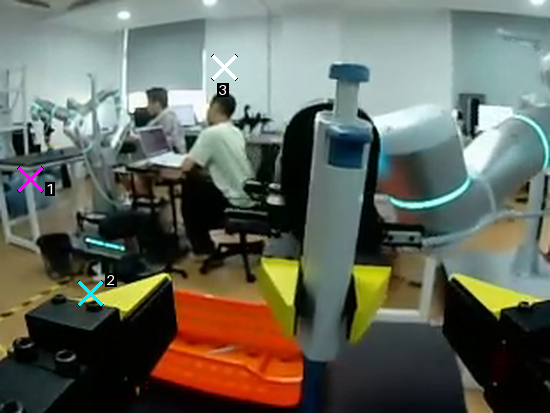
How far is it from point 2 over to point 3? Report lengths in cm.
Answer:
About 420 centimetres.
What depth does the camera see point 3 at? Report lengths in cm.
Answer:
About 540 centimetres.
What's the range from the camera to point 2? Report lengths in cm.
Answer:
About 221 centimetres.
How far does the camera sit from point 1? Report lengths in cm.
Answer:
About 259 centimetres.
